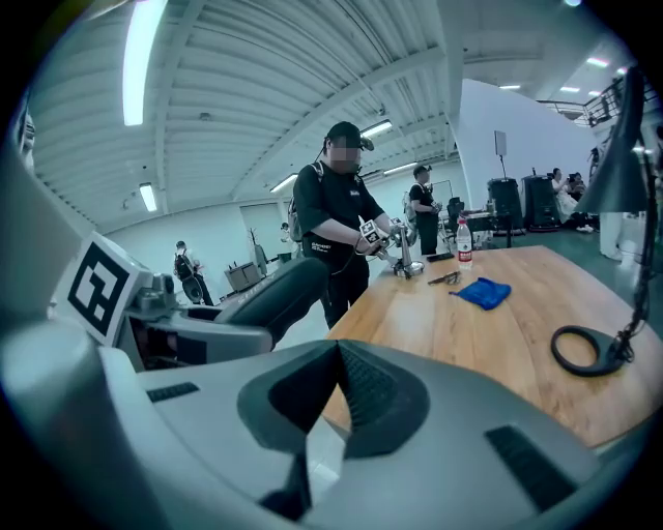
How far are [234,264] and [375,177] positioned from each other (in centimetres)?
555.9

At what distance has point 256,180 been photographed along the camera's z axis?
3656mm

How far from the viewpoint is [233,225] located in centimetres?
409.1

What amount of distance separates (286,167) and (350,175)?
3.507 m

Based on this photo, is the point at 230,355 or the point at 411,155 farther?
the point at 411,155

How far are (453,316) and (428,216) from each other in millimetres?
2033

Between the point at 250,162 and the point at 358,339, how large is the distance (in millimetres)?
3810

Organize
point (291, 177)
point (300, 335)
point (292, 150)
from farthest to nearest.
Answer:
point (291, 177)
point (292, 150)
point (300, 335)

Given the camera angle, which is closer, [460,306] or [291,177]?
[460,306]

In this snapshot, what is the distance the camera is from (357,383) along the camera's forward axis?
0.079 meters

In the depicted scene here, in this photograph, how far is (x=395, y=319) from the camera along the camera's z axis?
0.465 m

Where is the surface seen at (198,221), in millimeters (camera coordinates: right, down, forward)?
(-3685, -1155, 3405)

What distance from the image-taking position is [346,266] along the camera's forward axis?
0.963m

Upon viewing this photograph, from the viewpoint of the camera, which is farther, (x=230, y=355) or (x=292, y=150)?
(x=292, y=150)

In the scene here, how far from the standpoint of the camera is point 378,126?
7.221ft

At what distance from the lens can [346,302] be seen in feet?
3.474

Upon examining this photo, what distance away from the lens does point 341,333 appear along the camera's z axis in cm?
47.5

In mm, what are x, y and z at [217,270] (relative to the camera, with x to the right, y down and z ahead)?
(-3195, 203, 3709)

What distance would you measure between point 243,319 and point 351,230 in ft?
2.143

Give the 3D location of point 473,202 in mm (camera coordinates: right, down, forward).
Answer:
(2591, -1128, 2204)

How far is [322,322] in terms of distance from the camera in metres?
2.008

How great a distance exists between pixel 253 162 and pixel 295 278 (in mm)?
3824

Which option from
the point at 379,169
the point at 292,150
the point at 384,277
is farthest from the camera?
the point at 379,169
